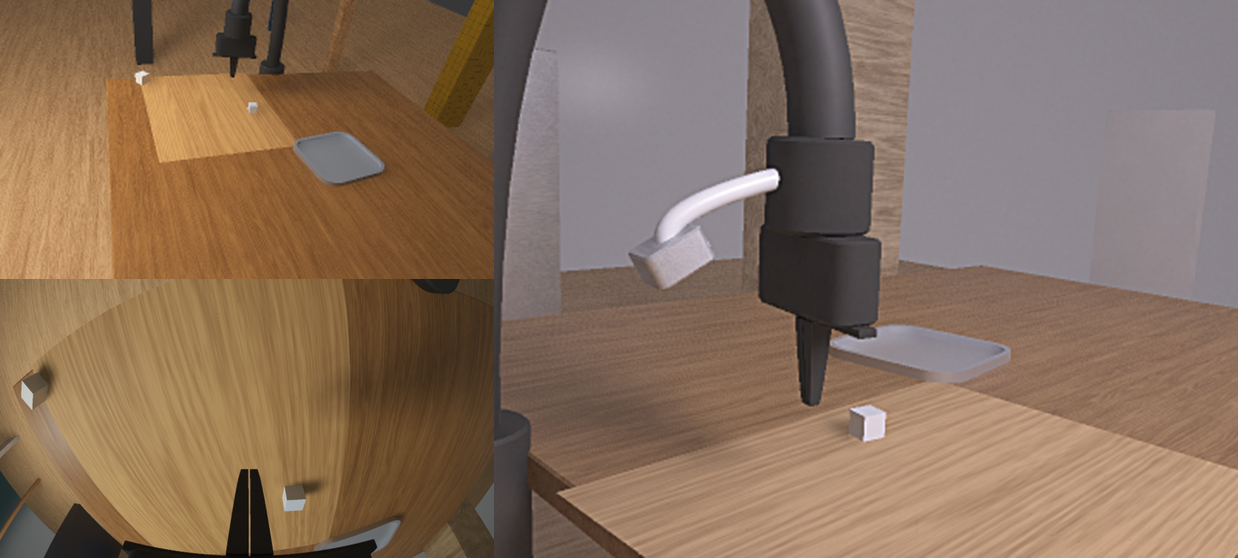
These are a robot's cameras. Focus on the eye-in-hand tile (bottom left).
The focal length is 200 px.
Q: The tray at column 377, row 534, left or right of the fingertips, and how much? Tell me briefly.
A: Maybe 28.1 centimetres to the right.
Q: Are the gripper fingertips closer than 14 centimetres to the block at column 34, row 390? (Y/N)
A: N.
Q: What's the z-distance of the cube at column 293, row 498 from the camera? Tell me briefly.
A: That's 21.0 centimetres.
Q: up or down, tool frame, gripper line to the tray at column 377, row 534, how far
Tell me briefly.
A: 27.8 centimetres down in the tool frame.
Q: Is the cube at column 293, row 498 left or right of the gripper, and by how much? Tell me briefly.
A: 5.1 centimetres to the right.
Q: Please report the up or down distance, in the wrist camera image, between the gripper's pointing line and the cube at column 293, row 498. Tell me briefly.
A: Go 8.2 centimetres down.
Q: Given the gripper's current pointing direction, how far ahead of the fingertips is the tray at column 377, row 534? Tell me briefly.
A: The tray at column 377, row 534: 5.8 centimetres.
